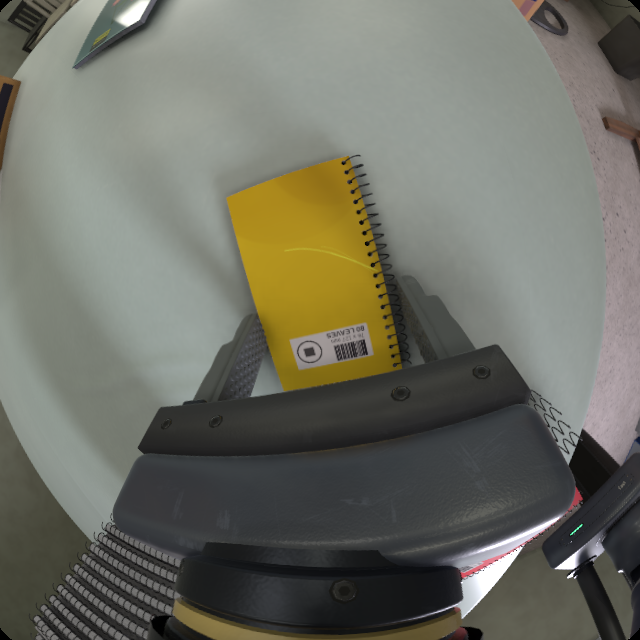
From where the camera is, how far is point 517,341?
15.1cm

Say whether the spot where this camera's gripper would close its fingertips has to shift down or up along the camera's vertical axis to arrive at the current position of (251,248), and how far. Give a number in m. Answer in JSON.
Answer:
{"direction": "up", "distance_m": 0.036}

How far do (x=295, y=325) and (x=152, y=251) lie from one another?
124 millimetres

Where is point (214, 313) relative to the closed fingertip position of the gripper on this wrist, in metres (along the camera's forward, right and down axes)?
(0.017, -0.077, 0.002)

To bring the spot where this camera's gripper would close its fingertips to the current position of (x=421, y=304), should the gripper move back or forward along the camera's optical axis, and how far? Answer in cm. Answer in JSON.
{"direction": "back", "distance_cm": 4.5}

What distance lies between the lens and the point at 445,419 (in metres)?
0.049

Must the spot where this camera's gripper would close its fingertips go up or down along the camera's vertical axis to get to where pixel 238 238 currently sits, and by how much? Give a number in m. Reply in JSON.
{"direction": "up", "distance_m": 0.042}

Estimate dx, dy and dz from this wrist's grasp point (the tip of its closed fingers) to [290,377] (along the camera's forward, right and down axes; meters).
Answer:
(0.009, -0.024, 0.042)

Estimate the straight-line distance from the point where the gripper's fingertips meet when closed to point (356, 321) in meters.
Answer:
0.018

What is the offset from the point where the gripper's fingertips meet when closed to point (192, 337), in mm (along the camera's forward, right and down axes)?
(24, -98, 19)

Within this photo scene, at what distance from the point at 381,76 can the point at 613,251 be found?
149.6cm

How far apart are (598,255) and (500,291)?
0.110 m

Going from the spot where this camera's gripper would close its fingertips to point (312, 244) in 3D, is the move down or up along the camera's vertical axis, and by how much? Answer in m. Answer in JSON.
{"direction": "up", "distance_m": 0.036}

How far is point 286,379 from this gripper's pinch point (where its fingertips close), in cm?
5.2

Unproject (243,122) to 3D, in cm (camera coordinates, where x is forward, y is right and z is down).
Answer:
(14.0, -5.1, -13.2)

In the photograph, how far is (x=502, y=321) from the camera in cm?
15.0

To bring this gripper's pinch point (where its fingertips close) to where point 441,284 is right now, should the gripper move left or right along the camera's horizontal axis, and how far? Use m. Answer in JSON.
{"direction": "right", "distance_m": 0.069}

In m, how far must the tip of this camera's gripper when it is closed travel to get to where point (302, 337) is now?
0.022

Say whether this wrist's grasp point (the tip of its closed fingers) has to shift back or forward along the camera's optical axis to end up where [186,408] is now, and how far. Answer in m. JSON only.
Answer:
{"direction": "back", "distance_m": 0.080}

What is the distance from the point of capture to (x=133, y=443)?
22.5 cm
